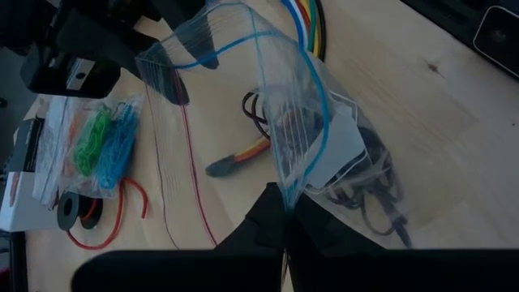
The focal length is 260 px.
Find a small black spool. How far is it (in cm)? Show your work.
Pixel: (75, 205)
Endpoints: (57, 209), (99, 217)
Span in the image = √((99 - 57)² + (217 - 209)²) = 43 px
True span ≈ 6.6 cm
Distance from the camera = focal length · true span / span in the image = 260 · 6.6 / 43 = 39.9 cm
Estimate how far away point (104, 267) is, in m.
0.035
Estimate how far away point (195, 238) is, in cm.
29.1
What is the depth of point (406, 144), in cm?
19.8
